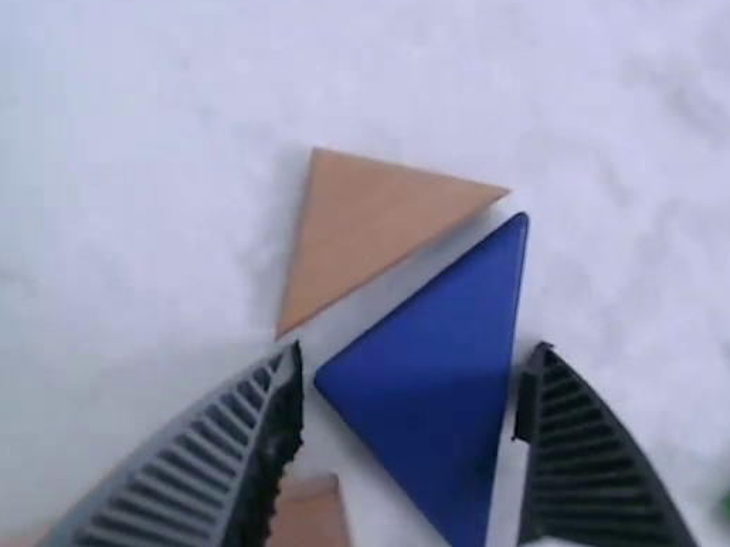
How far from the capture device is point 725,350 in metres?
0.136

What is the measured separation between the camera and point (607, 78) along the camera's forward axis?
133mm

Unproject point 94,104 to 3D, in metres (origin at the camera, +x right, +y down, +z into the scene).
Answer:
(-0.060, -0.038, 0.140)

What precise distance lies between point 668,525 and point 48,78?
0.473 ft

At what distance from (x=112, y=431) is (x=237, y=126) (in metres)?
0.074

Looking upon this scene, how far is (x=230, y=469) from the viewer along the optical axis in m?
0.095

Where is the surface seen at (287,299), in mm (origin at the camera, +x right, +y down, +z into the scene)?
(-16, 6, 135)

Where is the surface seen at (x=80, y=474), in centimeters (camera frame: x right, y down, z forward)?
(-6.5, 4.5, 14.5)

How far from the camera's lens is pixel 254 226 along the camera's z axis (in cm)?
14.0

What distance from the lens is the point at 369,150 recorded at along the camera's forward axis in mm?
137

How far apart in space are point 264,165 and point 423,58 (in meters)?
0.041

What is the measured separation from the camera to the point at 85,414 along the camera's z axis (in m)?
0.143

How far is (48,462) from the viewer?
14.5 centimetres

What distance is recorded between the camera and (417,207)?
0.130 metres

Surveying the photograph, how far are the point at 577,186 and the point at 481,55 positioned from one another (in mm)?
34

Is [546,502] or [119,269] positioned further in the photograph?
[119,269]

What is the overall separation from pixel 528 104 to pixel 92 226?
9.9cm

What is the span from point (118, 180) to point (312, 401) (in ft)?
0.215

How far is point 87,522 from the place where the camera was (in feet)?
0.278

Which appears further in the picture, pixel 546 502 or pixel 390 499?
pixel 390 499
